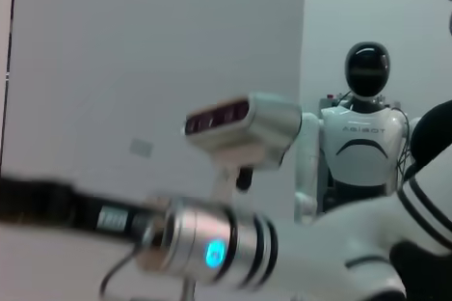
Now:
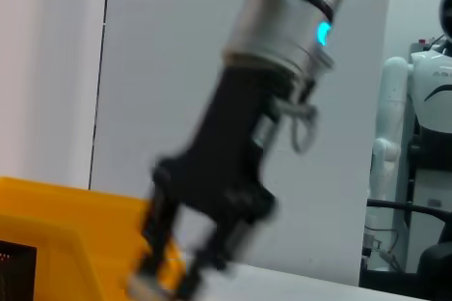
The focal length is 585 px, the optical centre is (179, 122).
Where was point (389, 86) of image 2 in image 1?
[303, 141]
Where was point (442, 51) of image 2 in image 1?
[350, 107]
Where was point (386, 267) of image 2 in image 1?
out of view
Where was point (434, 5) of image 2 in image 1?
[340, 63]
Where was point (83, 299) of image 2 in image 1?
out of view
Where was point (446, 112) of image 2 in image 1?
[357, 165]
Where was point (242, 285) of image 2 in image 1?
out of view
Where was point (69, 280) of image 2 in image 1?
out of view
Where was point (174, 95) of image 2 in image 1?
[86, 173]
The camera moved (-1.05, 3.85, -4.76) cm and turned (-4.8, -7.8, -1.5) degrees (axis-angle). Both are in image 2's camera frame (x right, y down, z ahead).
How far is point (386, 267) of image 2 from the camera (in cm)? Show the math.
In image 1: out of view, so can't triangulate
Depth by eye ~ 232.8 cm
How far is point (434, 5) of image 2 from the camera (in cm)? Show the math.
In image 1: (340, 63)
Lens distortion: small
With the camera's turn undone = (340, 63) rotated by (4.8, 7.8, 1.5) degrees = (434, 14)
Shift in y = 14 - 5 = 9 px, too small to triangulate
Depth by eye ~ 267.5 cm
